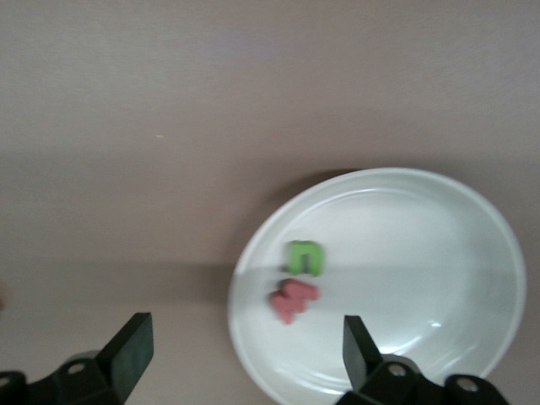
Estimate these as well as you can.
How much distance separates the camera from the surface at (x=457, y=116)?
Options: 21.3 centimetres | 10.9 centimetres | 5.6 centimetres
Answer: 21.3 centimetres
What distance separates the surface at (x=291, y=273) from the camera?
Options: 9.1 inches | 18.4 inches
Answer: 9.1 inches
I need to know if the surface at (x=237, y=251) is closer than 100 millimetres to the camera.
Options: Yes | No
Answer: No
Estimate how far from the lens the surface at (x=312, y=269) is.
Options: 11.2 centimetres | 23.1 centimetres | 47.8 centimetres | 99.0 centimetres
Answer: 23.1 centimetres
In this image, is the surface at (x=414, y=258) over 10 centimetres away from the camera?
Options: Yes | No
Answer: Yes
